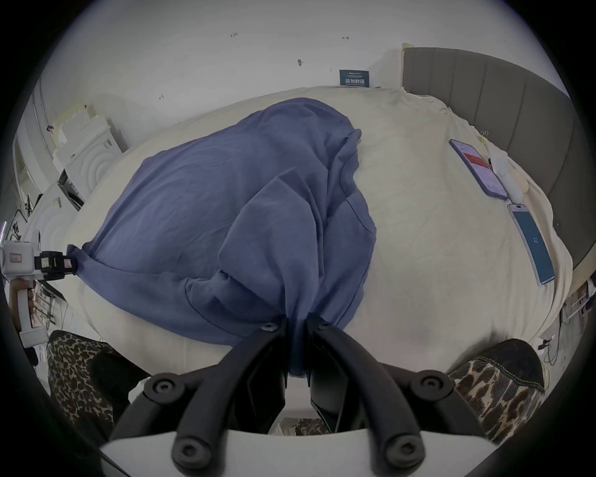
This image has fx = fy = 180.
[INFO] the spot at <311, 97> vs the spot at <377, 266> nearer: The spot at <377, 266>.
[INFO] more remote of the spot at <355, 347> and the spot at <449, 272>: The spot at <449, 272>.
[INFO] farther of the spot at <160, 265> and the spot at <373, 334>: The spot at <160, 265>.
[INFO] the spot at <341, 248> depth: 6.1 in.
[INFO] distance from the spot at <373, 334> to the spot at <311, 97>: 28.7 in.
